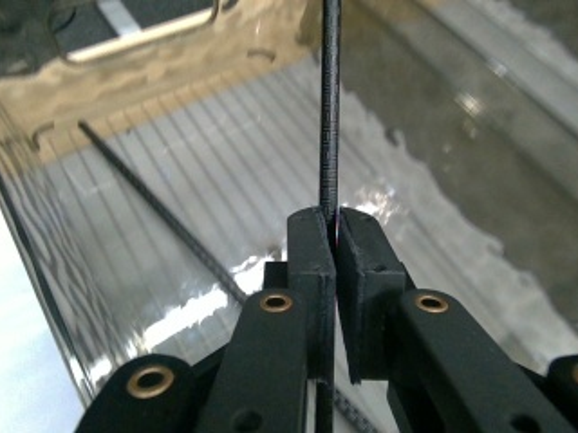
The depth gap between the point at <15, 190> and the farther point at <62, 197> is 7.2 centimetres.
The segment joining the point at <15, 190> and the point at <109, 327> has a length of 6.2 centimetres.
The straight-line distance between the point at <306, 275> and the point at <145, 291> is 12.2 centimetres.
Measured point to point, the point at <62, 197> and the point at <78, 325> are 10.8 centimetres apart.
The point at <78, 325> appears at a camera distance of 10.8 centimetres.
